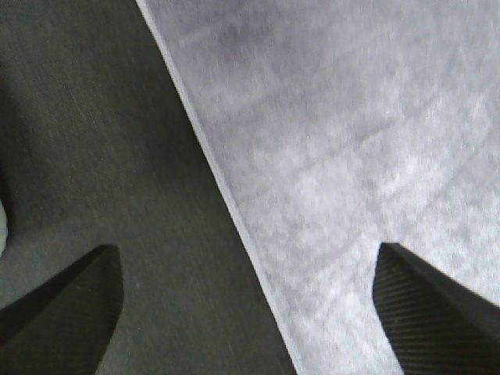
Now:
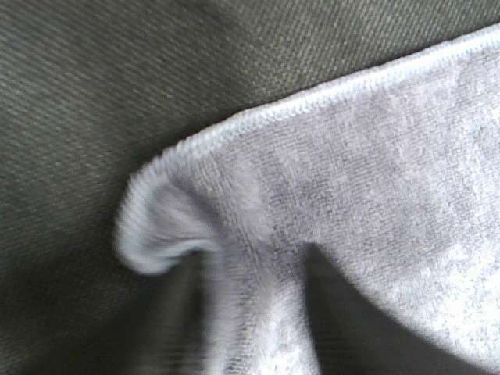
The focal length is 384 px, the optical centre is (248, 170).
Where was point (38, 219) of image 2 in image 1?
out of view
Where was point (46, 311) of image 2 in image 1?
out of view
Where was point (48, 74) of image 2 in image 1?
out of view
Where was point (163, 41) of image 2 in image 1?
out of view
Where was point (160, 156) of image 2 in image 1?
out of view
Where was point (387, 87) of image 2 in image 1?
out of view
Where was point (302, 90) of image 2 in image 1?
out of view
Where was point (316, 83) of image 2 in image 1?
out of view
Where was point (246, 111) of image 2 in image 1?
out of view
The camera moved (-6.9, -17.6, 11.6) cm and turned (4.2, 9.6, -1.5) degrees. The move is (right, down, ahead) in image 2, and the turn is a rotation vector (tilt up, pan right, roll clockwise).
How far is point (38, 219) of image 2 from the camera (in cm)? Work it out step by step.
Match in image 1: out of view, so can't triangulate
Depth by eye ≈ 10.8 cm
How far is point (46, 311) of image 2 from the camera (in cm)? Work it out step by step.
Match in image 1: out of view, so can't triangulate
Depth by eye ≈ 11.0 cm
